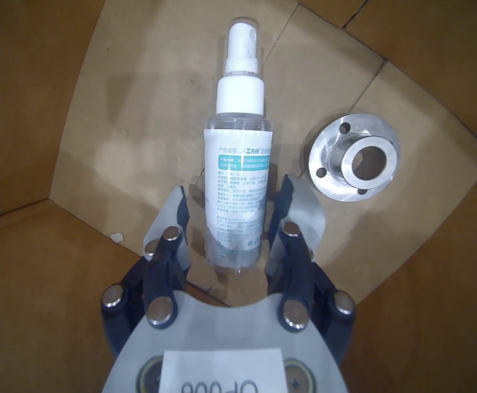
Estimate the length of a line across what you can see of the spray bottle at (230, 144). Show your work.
Real size ≈ 3.6 cm
Endpoints: (205, 144), (270, 146)
Size in pixels = √((270 − 205)² + (146 − 144)²) = 65 px
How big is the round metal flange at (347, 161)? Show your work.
Real size ≈ 5.9 cm
Endpoints: (314, 184), (394, 131)
Size in pixels = √((394 − 314)² + (184 − 131)²) = 96 px
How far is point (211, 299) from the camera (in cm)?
16.3
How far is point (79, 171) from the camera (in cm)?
14.3
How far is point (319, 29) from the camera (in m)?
0.10
